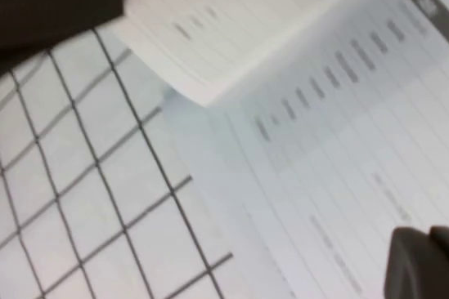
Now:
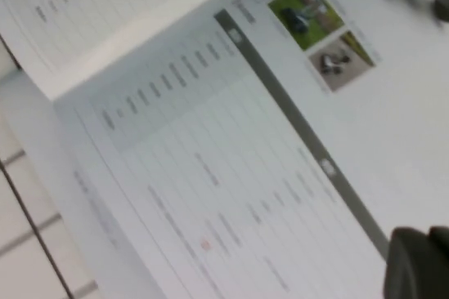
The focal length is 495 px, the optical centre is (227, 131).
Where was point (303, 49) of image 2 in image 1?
out of view
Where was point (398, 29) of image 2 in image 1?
out of view
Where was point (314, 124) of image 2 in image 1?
out of view
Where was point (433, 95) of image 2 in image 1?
out of view
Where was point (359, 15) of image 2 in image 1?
out of view
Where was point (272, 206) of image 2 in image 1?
out of view
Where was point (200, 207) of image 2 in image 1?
hidden
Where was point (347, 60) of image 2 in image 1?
out of view
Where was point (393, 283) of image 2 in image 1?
on the gripper
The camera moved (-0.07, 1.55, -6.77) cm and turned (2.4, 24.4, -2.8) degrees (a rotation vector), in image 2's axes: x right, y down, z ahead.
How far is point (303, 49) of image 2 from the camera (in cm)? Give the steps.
Match in image 1: out of view, so can't triangulate
Depth ~ 28.2 cm
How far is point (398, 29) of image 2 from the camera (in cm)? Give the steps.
Match in image 1: out of view, so can't triangulate
Depth ~ 27.8 cm
